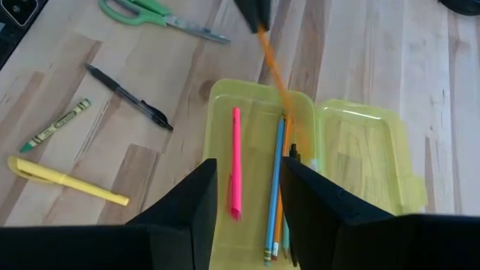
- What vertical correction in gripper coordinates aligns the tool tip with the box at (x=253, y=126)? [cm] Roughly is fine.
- down by 7 cm
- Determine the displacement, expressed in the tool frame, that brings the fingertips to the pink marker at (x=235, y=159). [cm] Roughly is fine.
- right by 1 cm, down by 10 cm, forward by 19 cm
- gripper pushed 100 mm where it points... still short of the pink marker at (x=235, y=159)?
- yes
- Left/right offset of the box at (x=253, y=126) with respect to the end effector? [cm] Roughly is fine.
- right by 3 cm
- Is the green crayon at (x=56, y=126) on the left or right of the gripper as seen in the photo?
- left
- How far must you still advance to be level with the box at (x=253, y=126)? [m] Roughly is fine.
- 0.23 m
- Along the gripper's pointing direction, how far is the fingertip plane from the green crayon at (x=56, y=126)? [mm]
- 191 mm
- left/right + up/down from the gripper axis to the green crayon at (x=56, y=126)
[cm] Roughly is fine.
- left by 21 cm, down by 6 cm
